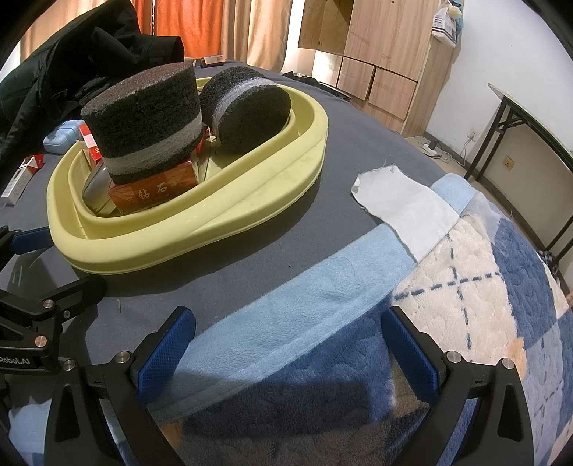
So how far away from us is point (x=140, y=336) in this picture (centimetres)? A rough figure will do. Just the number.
9
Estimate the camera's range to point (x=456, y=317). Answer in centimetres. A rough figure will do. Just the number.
10
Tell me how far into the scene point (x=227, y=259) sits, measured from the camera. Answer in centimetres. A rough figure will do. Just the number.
12
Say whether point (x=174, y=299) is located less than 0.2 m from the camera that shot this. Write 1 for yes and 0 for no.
1
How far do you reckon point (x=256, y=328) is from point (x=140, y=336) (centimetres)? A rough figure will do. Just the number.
6
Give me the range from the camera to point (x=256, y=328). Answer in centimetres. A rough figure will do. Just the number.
10
